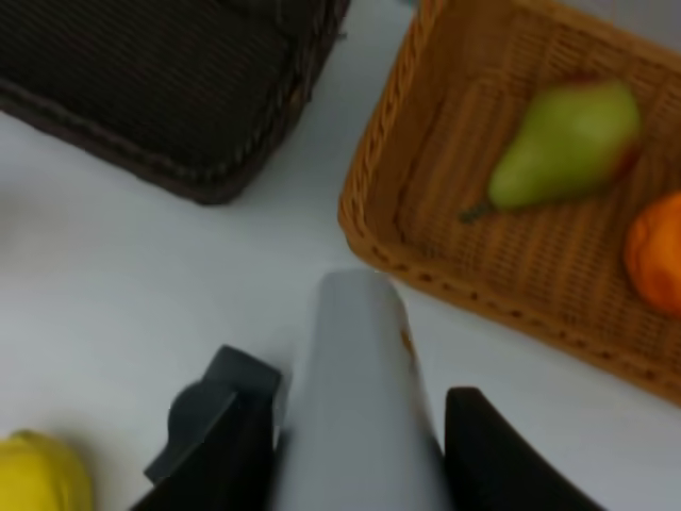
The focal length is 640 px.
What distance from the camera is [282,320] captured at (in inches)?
16.13

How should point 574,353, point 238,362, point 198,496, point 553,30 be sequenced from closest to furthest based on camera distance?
1. point 198,496
2. point 238,362
3. point 574,353
4. point 553,30

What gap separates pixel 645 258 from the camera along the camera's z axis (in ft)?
1.216

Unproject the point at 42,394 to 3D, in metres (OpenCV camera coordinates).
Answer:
(-0.180, 0.082, 0.390)

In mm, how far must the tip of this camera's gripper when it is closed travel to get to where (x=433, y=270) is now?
236

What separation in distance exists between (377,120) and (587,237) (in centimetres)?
16.3

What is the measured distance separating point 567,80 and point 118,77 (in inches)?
11.30

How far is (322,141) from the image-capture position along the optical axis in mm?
440

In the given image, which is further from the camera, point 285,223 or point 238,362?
point 285,223

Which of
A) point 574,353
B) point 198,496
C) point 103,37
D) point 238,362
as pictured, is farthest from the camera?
point 103,37

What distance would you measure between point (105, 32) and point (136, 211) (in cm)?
12.7

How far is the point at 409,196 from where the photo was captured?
16.49 inches

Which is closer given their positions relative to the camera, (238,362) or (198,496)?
(198,496)

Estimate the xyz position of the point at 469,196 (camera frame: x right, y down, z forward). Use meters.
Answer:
(0.085, -0.041, 0.422)

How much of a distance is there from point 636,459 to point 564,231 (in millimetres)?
148

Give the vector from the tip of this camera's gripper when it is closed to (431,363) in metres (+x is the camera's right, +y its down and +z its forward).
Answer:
(0.053, 0.036, 0.290)

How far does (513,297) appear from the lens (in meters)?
0.385

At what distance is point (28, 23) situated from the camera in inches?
17.27

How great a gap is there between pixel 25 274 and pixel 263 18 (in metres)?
0.231

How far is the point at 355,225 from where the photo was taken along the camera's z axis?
351mm

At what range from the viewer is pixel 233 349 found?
30.4 cm

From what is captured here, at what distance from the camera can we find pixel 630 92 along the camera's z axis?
37.5 cm

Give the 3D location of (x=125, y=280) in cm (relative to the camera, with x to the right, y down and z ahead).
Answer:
(-13.7, 1.4, 41.0)

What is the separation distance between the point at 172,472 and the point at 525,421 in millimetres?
352

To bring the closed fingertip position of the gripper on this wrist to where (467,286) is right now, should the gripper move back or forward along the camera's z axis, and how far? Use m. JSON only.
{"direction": "forward", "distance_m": 0.230}

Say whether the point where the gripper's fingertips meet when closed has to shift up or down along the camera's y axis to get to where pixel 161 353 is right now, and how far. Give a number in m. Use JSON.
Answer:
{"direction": "down", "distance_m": 0.028}

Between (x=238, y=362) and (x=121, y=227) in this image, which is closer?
(x=238, y=362)
